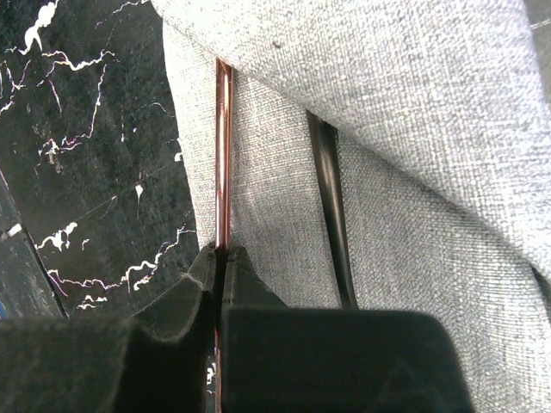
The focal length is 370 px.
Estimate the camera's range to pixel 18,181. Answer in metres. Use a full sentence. Pixel 18,181 has a depth from the camera of 0.207 m.
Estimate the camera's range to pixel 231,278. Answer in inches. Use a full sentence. The camera is separated from pixel 231,278 by 4.1 in.
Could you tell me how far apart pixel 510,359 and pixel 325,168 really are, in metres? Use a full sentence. From pixel 510,359 to pixel 325,168 it is 0.073 m.
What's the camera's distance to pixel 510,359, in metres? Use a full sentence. The estimated depth of pixel 510,359 from the camera is 0.107 m.
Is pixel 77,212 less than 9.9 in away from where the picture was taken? yes
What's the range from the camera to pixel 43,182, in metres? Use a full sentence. The camera is separated from pixel 43,182 by 0.199 m.
